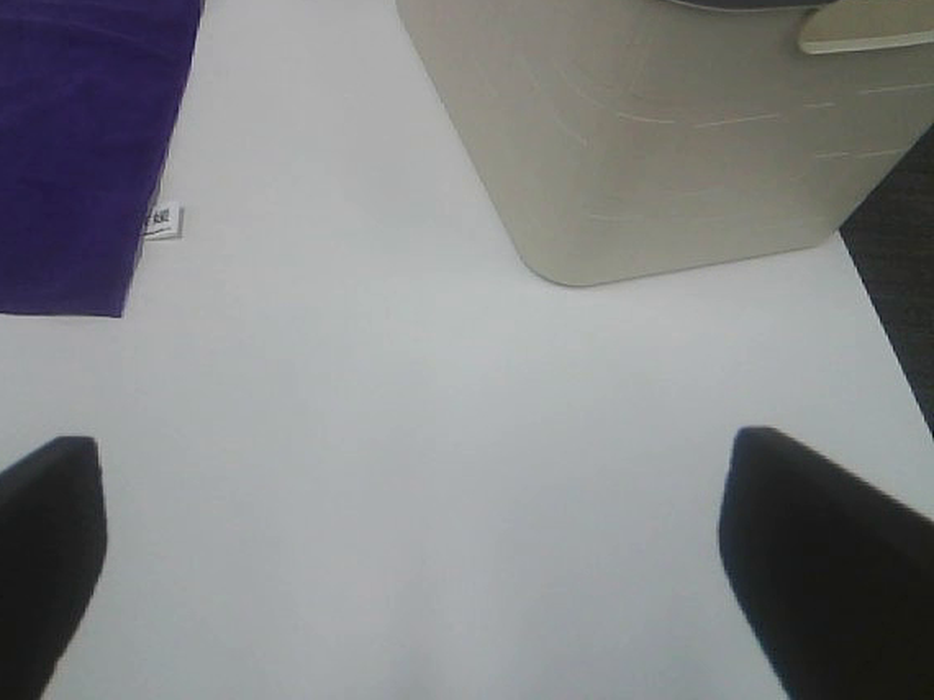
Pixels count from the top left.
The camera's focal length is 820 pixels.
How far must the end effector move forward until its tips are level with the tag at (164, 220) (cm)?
34.1 cm
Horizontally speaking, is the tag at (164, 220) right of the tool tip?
no
